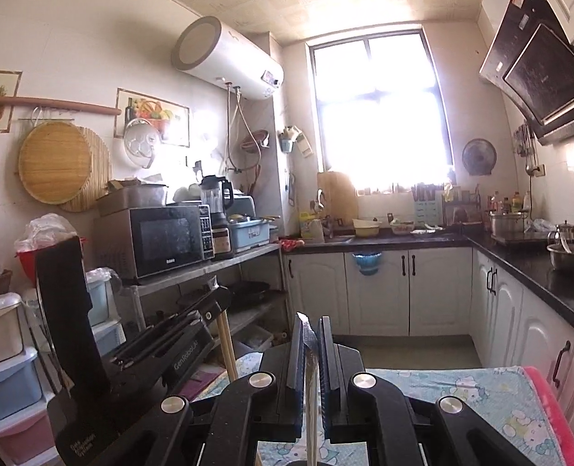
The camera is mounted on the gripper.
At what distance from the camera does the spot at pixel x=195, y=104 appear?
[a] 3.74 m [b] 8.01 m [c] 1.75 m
[c]

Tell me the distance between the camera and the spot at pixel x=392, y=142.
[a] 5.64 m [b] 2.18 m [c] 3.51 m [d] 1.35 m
[b]

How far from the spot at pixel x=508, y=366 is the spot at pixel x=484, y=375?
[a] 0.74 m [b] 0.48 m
[b]

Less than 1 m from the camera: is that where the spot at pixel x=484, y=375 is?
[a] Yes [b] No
[a]

